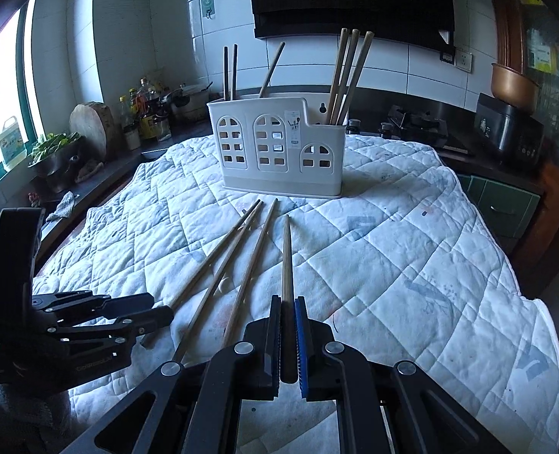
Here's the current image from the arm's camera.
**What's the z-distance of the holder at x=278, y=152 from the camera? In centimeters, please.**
30.9

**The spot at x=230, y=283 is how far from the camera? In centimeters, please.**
22.5

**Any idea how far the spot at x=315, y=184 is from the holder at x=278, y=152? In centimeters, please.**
6.9

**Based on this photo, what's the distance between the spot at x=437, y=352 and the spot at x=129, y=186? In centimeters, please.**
62.3

